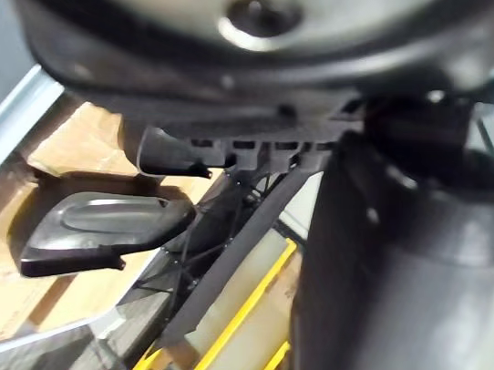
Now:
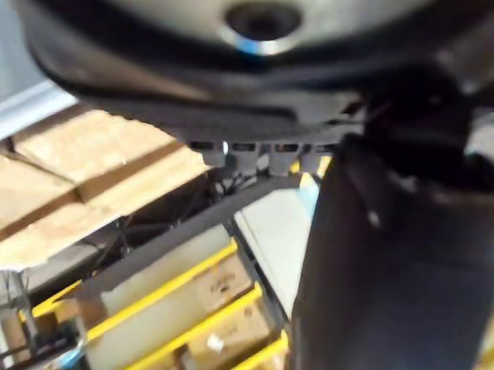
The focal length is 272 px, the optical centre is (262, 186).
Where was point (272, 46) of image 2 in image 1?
moved
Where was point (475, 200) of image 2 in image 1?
on the gripper
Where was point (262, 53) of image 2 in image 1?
moved
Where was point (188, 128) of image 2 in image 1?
on the gripper
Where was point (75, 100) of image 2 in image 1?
hidden
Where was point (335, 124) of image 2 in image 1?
on the gripper
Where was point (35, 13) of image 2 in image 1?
on the gripper
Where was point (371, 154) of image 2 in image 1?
on the gripper
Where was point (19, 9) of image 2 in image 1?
on the gripper
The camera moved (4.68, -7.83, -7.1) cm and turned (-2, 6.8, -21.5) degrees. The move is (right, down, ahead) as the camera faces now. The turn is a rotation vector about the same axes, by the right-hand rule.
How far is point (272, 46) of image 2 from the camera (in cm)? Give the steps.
Same point in image 1: it moved, so can't triangulate
Estimated depth ~ 4.6 cm
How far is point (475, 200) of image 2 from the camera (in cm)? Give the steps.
Same point in image 1: it moves with the camera, so can't triangulate
Estimated depth ~ 4.0 cm
